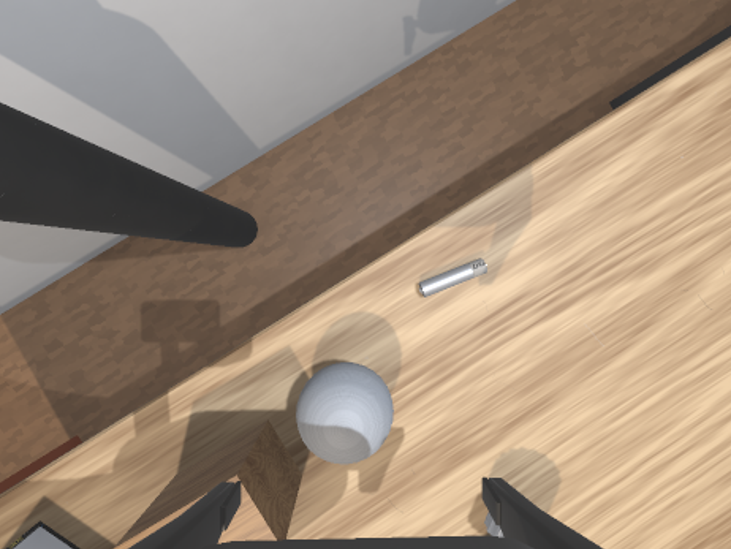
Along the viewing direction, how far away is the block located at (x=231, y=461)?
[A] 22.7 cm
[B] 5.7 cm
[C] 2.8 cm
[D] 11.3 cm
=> A
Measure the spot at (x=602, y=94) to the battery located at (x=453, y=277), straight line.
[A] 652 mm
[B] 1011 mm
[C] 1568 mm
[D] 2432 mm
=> B
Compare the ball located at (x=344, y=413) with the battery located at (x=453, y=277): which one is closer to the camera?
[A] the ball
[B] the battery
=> A
